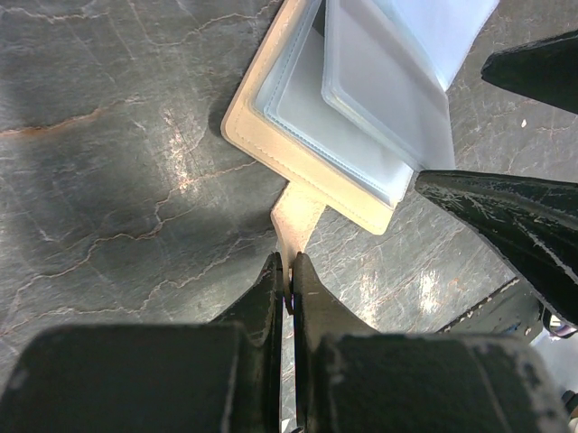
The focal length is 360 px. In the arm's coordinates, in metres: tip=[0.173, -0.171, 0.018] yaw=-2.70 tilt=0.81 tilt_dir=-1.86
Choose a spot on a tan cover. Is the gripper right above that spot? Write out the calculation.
Tan cover: at (246, 128)
Spot straight below the gripper: (274, 255)
Offset right in the image ≈ -0.016 m
Offset up in the image ≈ 0.056 m
Image right, in the arm's axes = (cos(yaw), sin(yaw)) = (cos(-2.70), sin(-2.70)) = (-0.904, -0.427)
Image up, in the arm's axes = (-sin(yaw), cos(yaw)) = (0.427, -0.904)
Move = offset right × image right + offset up × image up = -0.016 × (-0.904, -0.427) + 0.056 × (0.427, -0.904) = (0.038, -0.044) m
Target = tip + move = (0.173, -0.171) + (0.038, -0.044) = (0.211, -0.215) m
Length of the move = √(0.038² + (-0.044)²) = 0.058 m
Lined up (within 0.02 m)? 0.058 ≥ 0.02, so no
